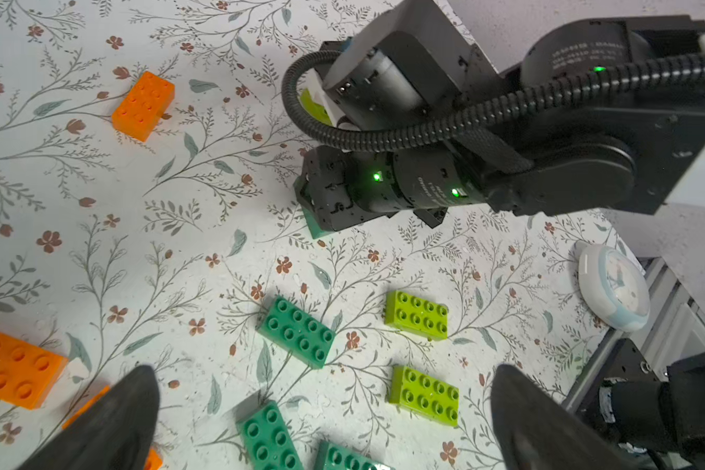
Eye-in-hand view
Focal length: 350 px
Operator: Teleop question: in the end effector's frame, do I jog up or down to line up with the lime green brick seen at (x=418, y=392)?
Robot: You'd move down.
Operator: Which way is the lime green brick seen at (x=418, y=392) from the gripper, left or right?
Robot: Going by the photo, right.
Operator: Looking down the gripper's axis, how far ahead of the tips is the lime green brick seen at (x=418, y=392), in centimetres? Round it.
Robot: Close to 15 cm.
